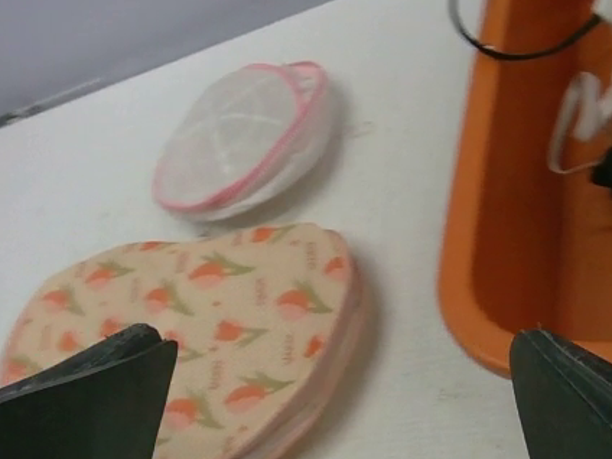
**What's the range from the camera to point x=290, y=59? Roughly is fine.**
64 centimeters

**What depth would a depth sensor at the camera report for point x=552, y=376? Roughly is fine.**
12 centimeters

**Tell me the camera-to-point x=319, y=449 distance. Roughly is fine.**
37 centimeters

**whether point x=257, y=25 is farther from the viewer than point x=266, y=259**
yes

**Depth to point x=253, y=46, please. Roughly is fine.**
69 centimeters

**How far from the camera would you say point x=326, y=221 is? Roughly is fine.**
48 centimeters

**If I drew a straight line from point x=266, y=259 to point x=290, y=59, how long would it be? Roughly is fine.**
27 centimeters

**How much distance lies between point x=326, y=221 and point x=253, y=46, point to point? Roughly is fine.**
29 centimeters

